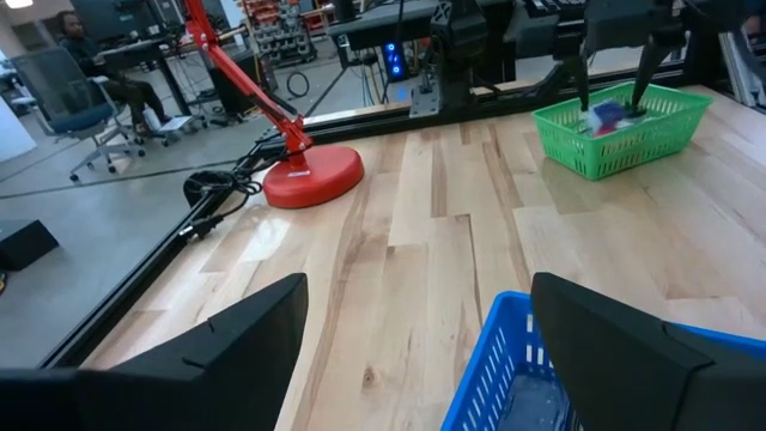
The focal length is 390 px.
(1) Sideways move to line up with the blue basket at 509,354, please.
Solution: For the blue basket at 509,354: 6.6 cm right.
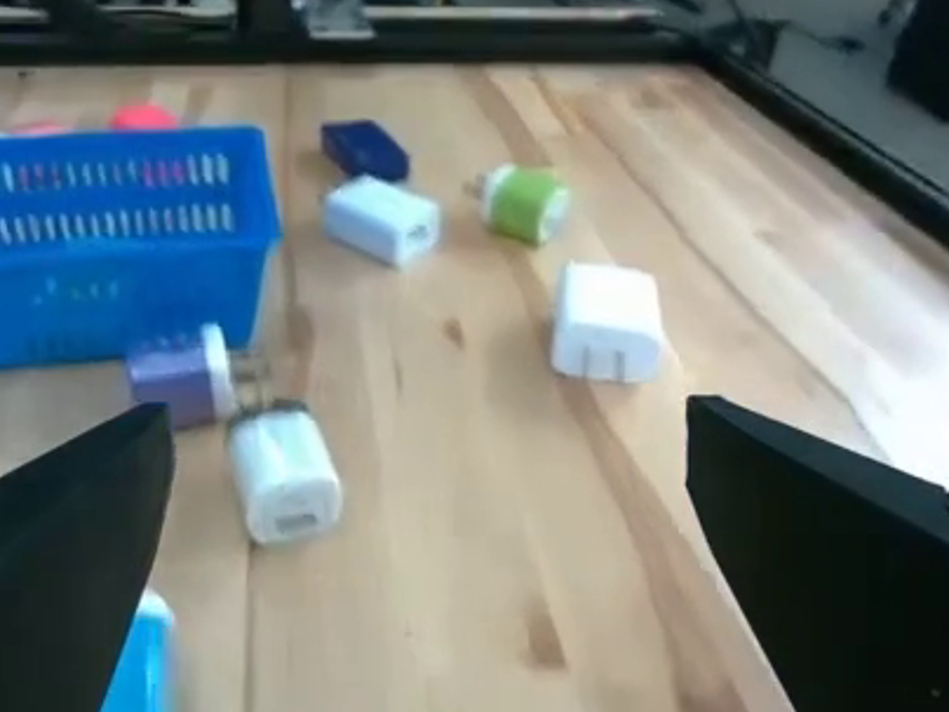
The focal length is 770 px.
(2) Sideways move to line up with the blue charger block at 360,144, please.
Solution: For the blue charger block at 360,144: 2.0 cm left.
